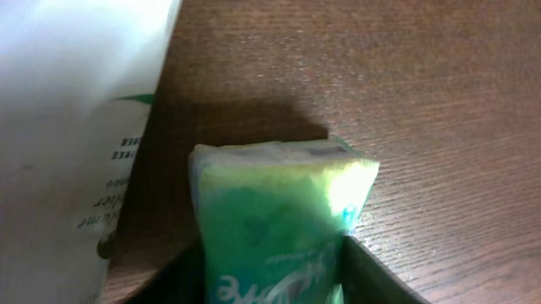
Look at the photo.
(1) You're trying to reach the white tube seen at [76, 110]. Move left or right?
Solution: Left!
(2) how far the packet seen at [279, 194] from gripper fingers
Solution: The packet seen at [279, 194] is 35 millimetres away.
